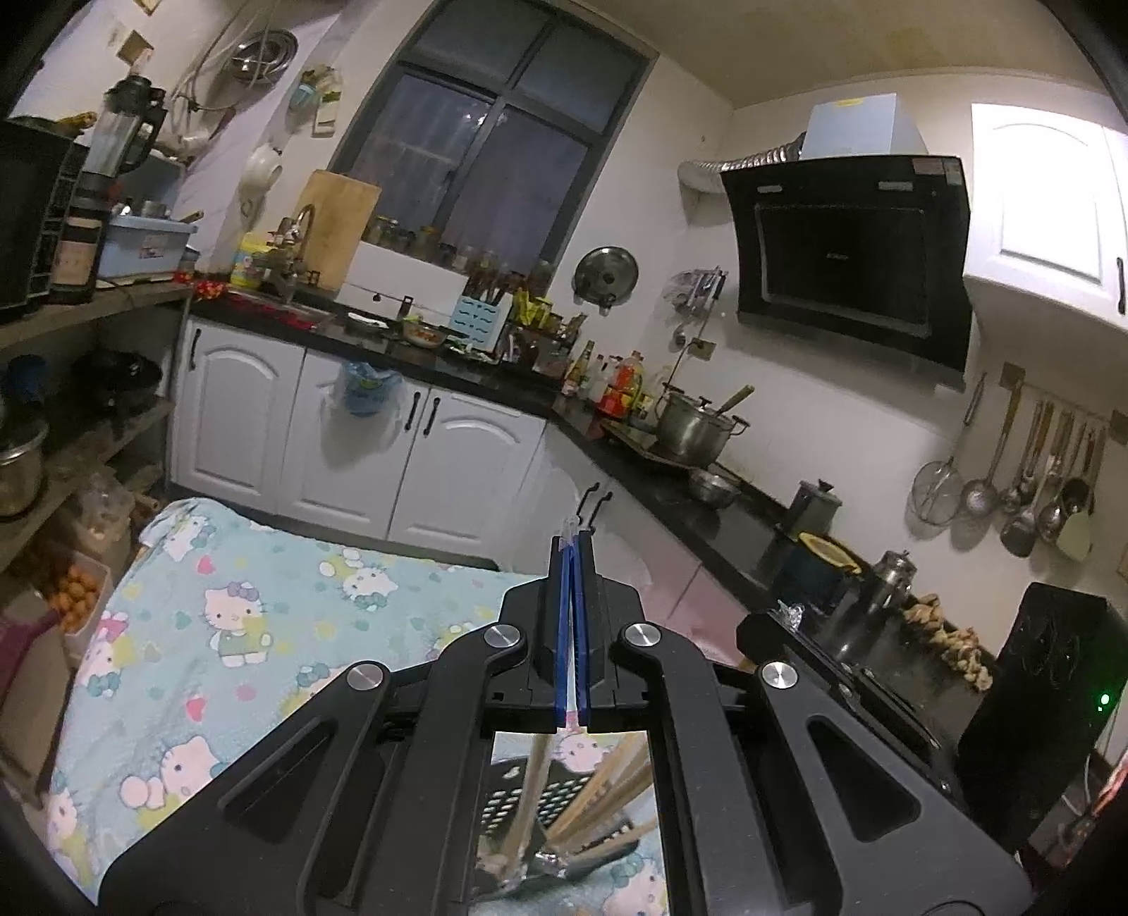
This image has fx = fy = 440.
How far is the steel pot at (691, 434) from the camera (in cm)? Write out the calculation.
Real size ≈ 21.0 cm
Opposite edges: (661, 415), (725, 444)
Size in the image = √((725 - 661)² + (444 - 415)²) = 70 px
Depth = focal length · real size / size in the image = 440 · 21.0 / 70 = 132.0 cm
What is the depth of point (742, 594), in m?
0.660
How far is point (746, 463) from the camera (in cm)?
139.3
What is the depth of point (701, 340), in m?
1.725
